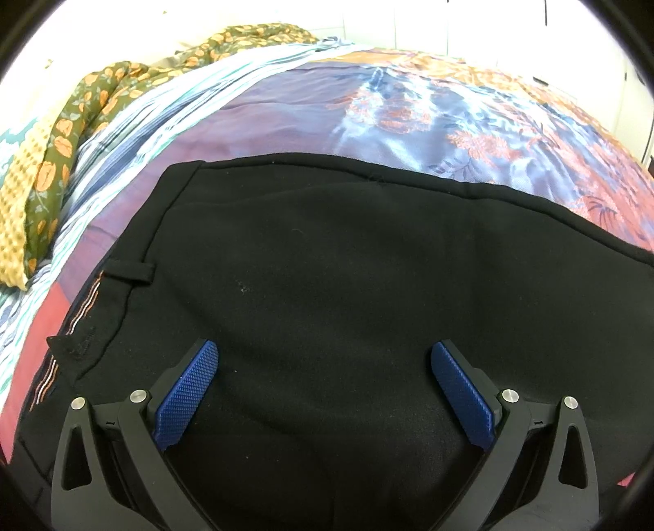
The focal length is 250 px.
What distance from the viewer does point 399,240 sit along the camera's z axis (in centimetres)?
11.8

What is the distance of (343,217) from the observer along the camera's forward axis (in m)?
0.127

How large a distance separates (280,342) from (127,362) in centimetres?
7.9

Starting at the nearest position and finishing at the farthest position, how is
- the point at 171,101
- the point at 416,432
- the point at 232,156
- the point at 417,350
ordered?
the point at 416,432 < the point at 417,350 < the point at 232,156 < the point at 171,101

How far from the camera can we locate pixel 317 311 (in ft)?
0.335

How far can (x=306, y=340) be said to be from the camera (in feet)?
0.315

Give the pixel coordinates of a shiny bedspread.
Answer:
(286, 118)

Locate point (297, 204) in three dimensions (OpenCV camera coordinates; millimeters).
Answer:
(-14, -36, 135)

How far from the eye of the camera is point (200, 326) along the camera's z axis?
10.2 centimetres

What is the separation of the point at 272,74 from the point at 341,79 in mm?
169

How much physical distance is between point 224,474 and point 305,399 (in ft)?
0.142

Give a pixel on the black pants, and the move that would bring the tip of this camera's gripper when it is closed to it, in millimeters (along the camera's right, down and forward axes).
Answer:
(327,286), offset (2, -28, -23)

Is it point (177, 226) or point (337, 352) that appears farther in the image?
point (177, 226)

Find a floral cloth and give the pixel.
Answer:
(61,143)

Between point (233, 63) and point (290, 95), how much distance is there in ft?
0.924

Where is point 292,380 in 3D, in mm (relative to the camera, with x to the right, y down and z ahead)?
(-11, 42, 88)

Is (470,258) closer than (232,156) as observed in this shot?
Yes

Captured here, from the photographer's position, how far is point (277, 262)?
0.115 metres

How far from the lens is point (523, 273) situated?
0.100m

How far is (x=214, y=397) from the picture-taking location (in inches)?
3.29
